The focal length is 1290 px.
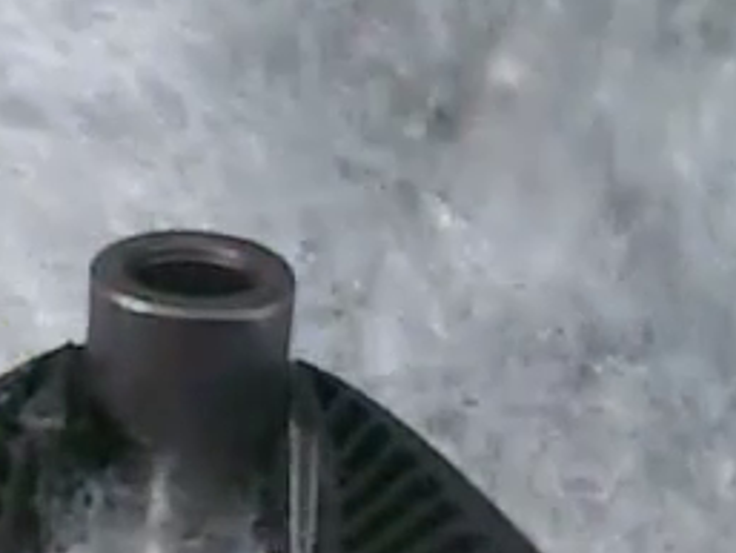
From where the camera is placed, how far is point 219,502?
11.8 cm

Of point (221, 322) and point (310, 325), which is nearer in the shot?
point (221, 322)

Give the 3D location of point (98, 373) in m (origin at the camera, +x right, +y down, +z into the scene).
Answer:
(-0.024, 0.009, 0.114)

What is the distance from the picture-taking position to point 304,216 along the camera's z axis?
6.19 inches

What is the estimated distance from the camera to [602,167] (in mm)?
156

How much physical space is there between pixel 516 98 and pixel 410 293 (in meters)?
0.028

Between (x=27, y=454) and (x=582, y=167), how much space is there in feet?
0.251

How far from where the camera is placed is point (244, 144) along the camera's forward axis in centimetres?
15.3

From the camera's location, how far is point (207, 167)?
15.4cm

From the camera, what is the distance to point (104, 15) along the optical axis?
0.477ft

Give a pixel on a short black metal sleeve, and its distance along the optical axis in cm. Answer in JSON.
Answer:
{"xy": [190, 319], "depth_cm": 10.8}

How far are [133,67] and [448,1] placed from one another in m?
0.037

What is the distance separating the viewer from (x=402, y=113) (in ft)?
0.498

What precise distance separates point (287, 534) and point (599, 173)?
61 millimetres

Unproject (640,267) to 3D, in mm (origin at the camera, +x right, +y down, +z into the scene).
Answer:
(33, -1, 162)

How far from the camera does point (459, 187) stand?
0.156 m

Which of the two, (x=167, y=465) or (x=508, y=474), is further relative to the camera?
(x=508, y=474)
